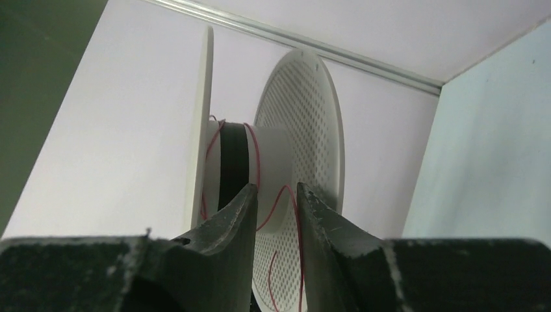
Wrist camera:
The along-axis distance from the fingertips to the white perforated spool @ <299, 108> works out to 5.1cm.
For the fingers to line up with the white perforated spool @ <299, 108>, the hand should shift 1.4cm right.
